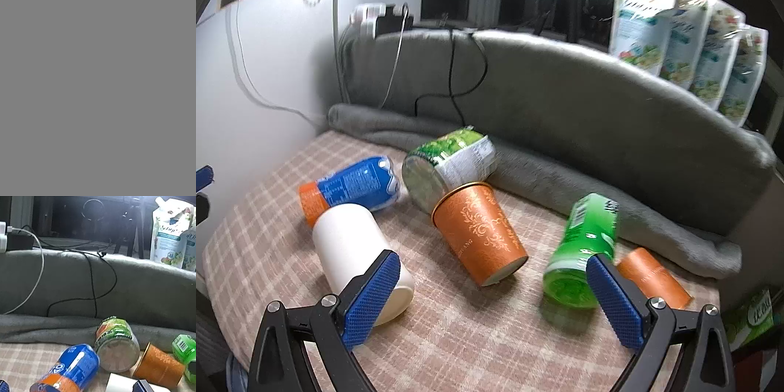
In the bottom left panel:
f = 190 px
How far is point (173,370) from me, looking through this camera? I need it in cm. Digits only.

30

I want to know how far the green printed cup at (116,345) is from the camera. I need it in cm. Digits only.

32

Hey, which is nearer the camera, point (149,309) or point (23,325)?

point (23,325)

